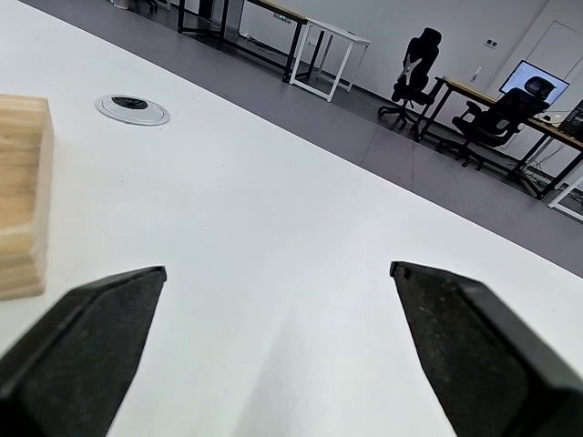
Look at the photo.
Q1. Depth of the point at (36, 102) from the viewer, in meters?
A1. 0.223 meters

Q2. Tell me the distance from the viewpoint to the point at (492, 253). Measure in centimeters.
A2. 32.9 centimeters

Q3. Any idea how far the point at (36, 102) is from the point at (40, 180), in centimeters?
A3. 11.1 centimeters

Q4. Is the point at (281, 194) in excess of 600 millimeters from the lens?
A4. no

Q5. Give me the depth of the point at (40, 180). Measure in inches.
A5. 6.5 inches

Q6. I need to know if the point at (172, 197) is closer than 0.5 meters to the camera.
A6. yes

